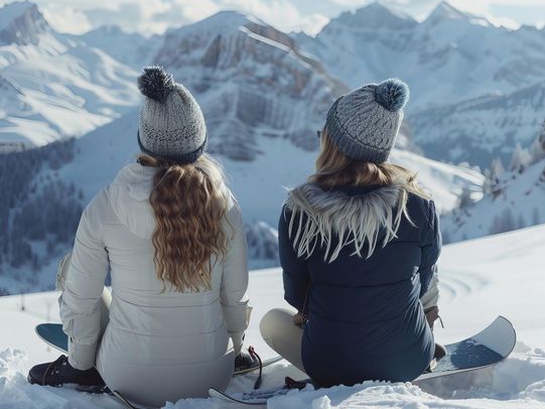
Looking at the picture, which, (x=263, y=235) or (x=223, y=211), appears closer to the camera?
(x=223, y=211)

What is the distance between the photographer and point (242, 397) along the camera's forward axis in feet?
11.1

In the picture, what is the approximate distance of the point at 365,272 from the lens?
3.14 metres

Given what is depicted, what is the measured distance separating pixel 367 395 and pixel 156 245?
117 cm

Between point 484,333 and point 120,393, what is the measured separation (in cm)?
229

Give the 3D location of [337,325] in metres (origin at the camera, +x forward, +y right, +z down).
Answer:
(3.22, 0.31, 0.57)

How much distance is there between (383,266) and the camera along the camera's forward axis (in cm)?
313

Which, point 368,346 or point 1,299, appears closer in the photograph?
point 368,346

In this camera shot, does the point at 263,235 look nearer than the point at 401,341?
No

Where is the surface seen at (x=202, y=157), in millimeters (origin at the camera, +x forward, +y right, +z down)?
(3384, -345, -232)

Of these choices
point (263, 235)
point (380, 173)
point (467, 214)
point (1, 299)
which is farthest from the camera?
point (263, 235)

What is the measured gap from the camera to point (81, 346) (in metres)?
3.58

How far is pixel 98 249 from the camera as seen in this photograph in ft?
10.8

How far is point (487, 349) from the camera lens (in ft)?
13.6

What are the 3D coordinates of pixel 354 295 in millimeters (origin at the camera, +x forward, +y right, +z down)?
(3155, 378, 422)

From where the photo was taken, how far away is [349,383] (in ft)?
10.8

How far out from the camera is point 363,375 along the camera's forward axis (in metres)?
3.24

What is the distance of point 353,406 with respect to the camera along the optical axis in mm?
2870

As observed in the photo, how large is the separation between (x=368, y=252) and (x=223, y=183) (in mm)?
781

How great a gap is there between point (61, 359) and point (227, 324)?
3.28 feet

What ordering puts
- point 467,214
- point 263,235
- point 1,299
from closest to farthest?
point 1,299
point 467,214
point 263,235

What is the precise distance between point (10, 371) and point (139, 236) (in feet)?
4.18

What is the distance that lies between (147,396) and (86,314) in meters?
0.51
